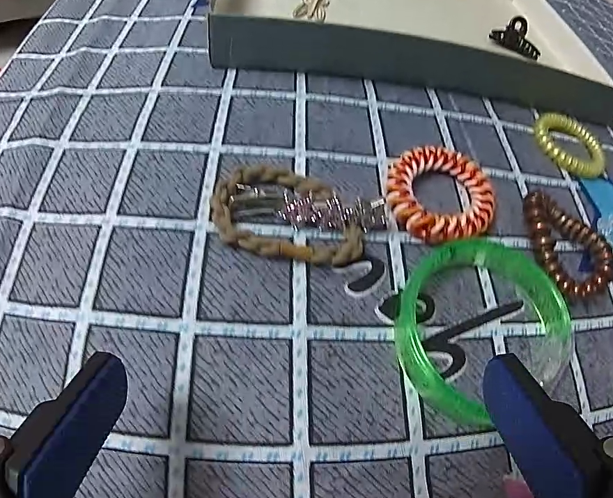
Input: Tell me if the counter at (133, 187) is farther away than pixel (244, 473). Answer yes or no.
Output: Yes
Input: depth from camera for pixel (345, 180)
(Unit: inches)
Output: Roughly 7.6 inches
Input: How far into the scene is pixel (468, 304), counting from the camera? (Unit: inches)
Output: Roughly 6.5 inches
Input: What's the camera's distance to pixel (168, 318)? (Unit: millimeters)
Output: Roughly 147 millimeters
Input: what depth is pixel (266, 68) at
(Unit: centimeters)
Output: Roughly 22.9 centimeters
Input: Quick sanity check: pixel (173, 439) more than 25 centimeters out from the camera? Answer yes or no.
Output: No
